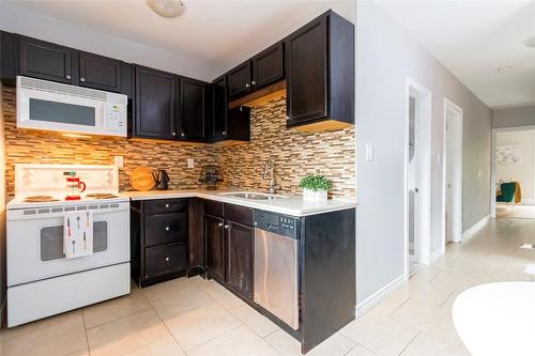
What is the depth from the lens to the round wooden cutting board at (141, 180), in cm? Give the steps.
Edge pixels: (129, 178), (155, 178)
True size across the view ~ 30.6 cm
Size in pixels = 155 - 129 = 26 px
Focal length ~ 250 px
Depth = focal length * true size / size in pixels = 250 * 30.6 / 26 = 294.2 cm
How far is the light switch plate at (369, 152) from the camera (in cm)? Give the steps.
Edge pixels: (369, 144), (369, 161)
True size across the view ~ 13.7 cm
Size in pixels = 161 - 144 = 17 px
Depth = focal length * true size / size in pixels = 250 * 13.7 / 17 = 201.5 cm
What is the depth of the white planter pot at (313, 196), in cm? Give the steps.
Edge pixels: (302, 194), (327, 196)
True size across the view ~ 20.5 cm
Size in pixels = sqrt((327 - 302)**2 + (196 - 194)**2) = 25 px
Depth = focal length * true size / size in pixels = 250 * 20.5 / 25 = 205.0 cm
